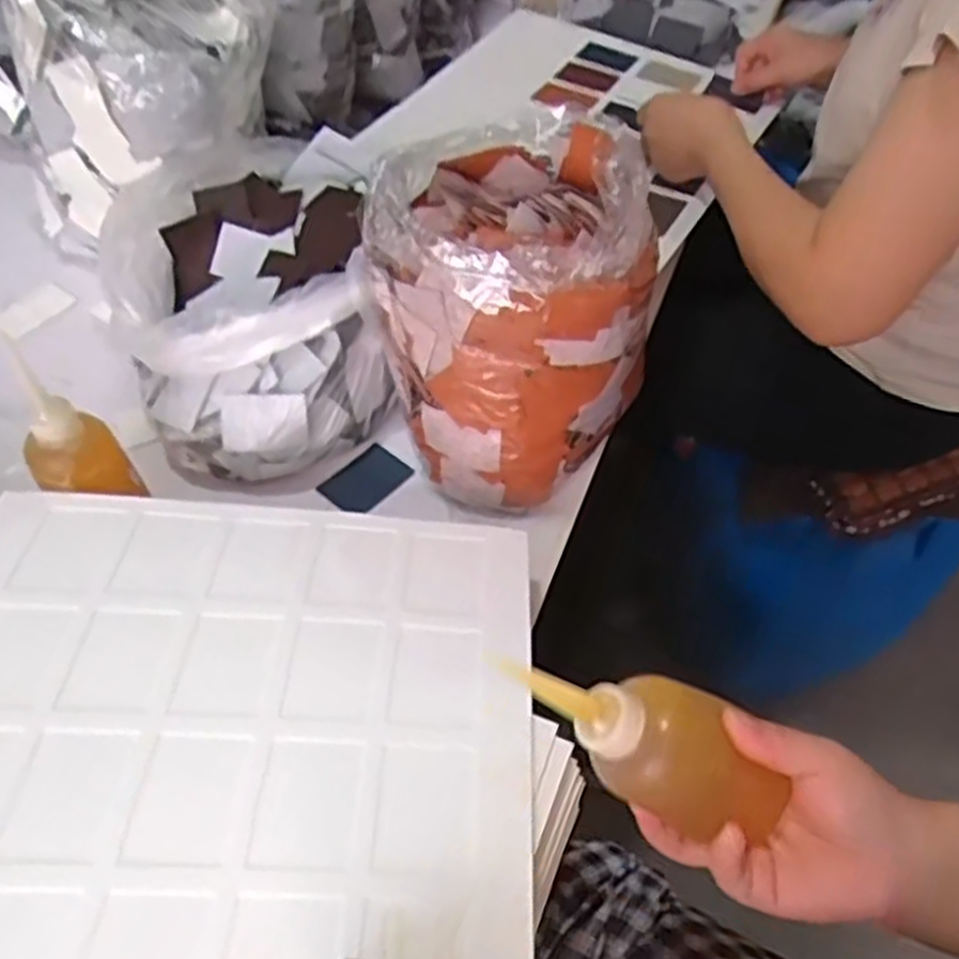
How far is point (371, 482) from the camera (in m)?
0.689
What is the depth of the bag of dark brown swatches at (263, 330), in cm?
70.2
